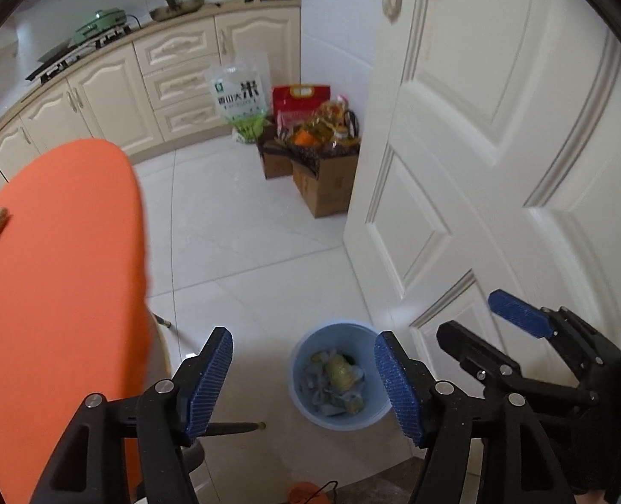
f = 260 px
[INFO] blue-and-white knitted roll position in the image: Not in view.
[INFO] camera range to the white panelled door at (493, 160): 9.8 inches.
